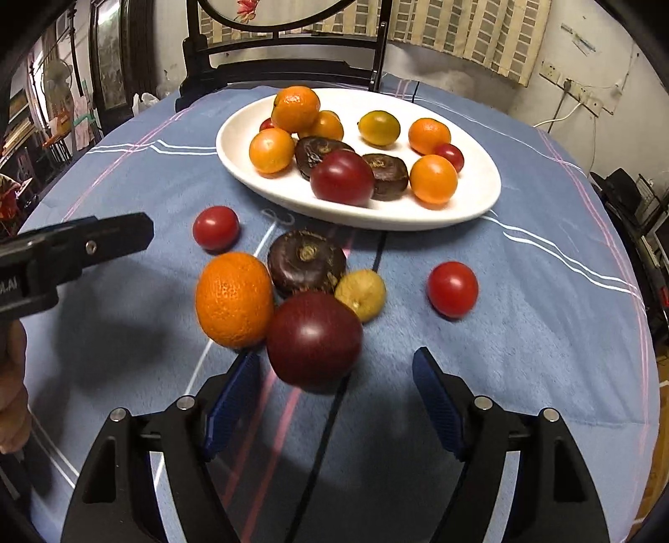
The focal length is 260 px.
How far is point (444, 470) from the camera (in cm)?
9.3
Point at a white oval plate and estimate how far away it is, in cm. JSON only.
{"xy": [472, 209], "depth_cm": 14.3}
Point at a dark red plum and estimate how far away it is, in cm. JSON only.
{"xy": [313, 336], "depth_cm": 9.2}
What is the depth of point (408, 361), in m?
0.124
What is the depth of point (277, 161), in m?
0.171
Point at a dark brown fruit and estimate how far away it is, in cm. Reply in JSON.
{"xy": [308, 262], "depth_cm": 13.2}
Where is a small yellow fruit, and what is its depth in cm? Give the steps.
Location: (362, 294)
Endpoints: (345, 275), (382, 309)
Size in the image = sqrt((382 - 345)^2 + (309 - 275)^2) = 50 px
True size ≈ 2.5 cm
Depth = focal length * true size / size in the image = 260 * 2.5 / 50 = 13.0 cm
